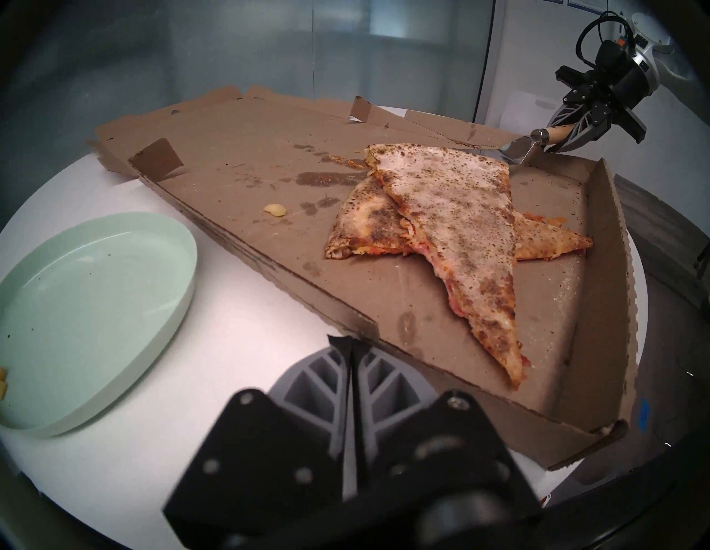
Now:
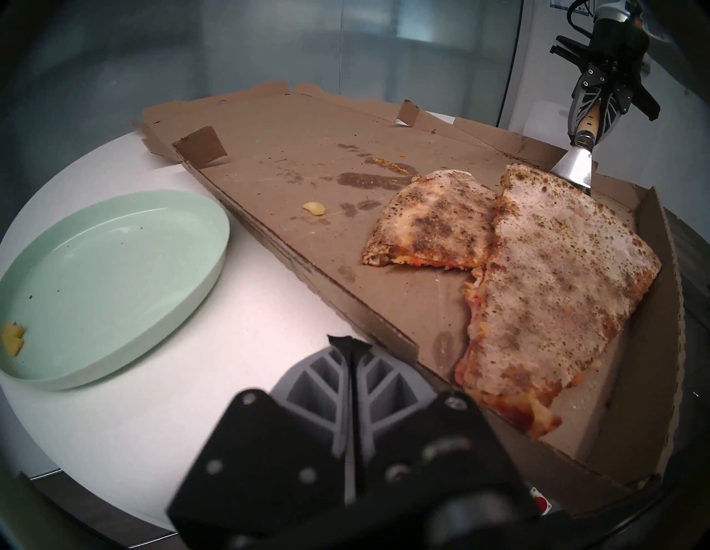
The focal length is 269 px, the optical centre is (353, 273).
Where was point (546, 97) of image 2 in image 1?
[522, 88]
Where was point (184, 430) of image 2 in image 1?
[159, 474]
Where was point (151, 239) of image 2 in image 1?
[117, 267]
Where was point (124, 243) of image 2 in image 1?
[92, 272]
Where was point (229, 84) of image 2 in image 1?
[201, 90]
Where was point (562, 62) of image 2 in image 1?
[537, 52]
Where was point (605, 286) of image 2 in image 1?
moved
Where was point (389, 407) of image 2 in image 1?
on the gripper
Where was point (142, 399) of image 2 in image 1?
[117, 443]
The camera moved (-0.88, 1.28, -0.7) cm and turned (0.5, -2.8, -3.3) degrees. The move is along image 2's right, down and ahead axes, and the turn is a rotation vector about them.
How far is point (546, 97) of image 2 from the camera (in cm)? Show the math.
Match in image 1: (522, 88)
Lens distortion: too large to triangulate
Depth by eye ~ 144.5 cm
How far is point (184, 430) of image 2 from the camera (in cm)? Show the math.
Match in image 1: (159, 474)
Lens distortion: too large to triangulate
Depth by eye ~ 9.6 cm
